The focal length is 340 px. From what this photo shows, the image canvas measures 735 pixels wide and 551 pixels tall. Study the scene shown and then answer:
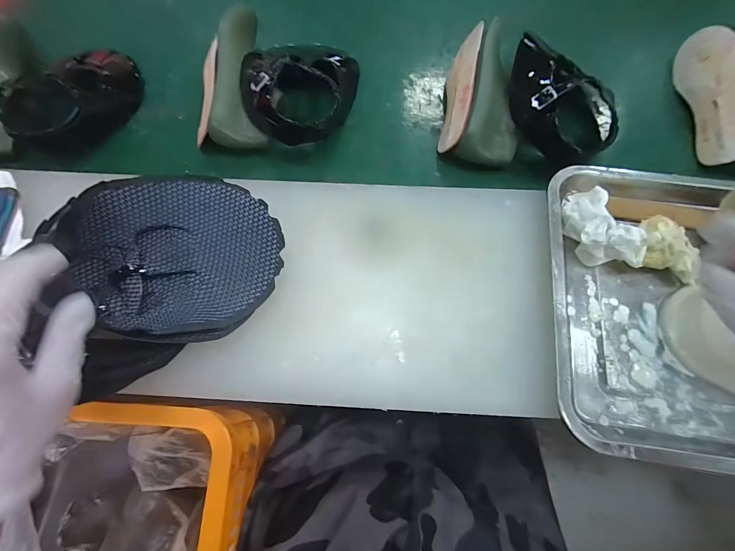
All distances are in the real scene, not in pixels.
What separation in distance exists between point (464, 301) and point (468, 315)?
0.01 m

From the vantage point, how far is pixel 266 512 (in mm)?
381

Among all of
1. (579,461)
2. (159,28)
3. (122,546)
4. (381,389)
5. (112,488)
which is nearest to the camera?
(381,389)

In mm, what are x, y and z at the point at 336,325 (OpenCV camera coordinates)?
(-33, 51, 348)

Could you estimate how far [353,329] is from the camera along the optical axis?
0.35m

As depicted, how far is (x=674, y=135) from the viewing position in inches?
19.15

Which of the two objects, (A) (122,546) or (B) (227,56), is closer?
(A) (122,546)

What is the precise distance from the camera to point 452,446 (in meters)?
0.44

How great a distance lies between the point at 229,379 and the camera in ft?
1.07

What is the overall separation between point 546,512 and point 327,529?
0.25m

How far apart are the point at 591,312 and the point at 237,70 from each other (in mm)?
507

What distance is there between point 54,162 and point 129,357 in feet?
1.29

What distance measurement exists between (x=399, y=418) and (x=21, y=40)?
0.77 meters

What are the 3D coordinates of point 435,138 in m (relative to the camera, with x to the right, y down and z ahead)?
(0.094, -0.192, 0.474)

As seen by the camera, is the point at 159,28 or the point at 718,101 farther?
the point at 159,28

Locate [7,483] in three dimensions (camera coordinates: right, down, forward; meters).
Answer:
(-0.197, 0.113, 0.183)

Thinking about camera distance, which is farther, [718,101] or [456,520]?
[718,101]

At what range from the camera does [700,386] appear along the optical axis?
325mm

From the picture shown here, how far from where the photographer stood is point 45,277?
8.16 inches

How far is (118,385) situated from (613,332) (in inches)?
18.27

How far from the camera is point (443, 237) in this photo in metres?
0.37

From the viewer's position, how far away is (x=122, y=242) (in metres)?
0.34

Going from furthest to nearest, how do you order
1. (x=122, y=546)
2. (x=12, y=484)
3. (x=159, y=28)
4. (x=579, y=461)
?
(x=579, y=461)
(x=159, y=28)
(x=122, y=546)
(x=12, y=484)
